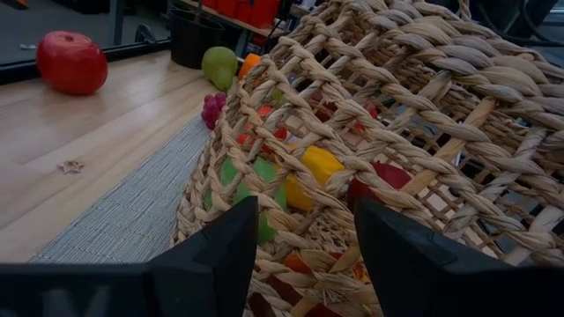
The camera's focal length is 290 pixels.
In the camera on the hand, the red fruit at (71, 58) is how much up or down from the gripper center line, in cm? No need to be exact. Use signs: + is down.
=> -5
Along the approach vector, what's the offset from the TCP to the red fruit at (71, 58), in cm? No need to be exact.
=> 29
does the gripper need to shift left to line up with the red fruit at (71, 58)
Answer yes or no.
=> Yes.
